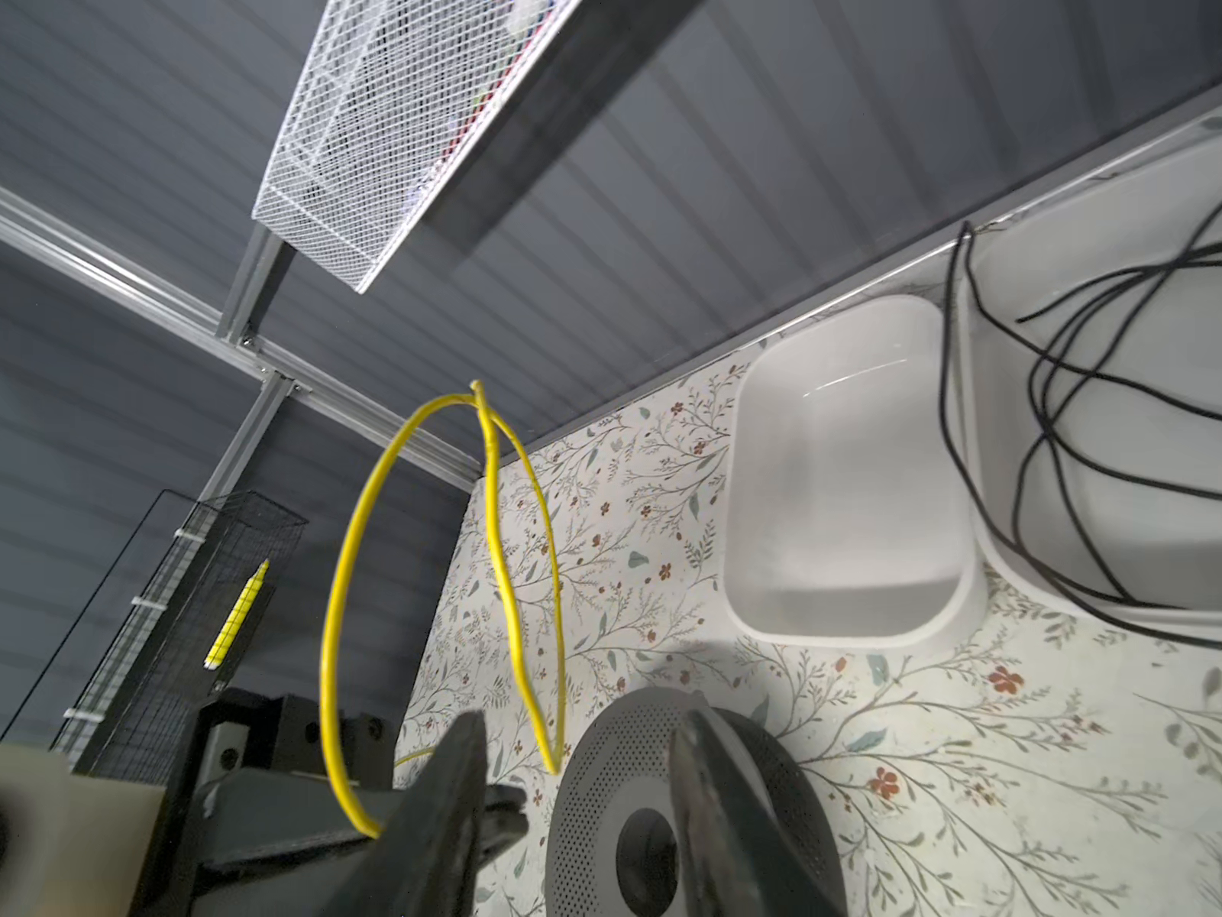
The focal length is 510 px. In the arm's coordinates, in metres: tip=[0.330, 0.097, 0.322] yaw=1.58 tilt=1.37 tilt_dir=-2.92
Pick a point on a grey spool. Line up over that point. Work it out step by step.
Grey spool: pixel (604, 838)
Where the gripper would land: (1043, 908)
Gap right in the picture ≈ -0.229 m
Gap up in the picture ≈ 0.052 m
Picture right, in the arm's axes = (cos(yaw), sin(yaw)) = (cos(1.58), sin(1.58)) = (-0.009, 1.000)
Picture up, in the arm's axes = (-sin(yaw), cos(yaw)) = (-1.000, -0.009)
Move = gap right × picture right + gap up × picture up = -0.229 × (-0.009, 1.000) + 0.052 × (-1.000, -0.009) = (-0.050, -0.229) m
Goal = tip + move = (0.330, 0.097) + (-0.050, -0.229) = (0.280, -0.132) m
Length of the move = √((-0.050)² + (-0.229)²) = 0.234 m
Lined up to begin with (within 0.02 m)? 0.234 ≥ 0.02, so no
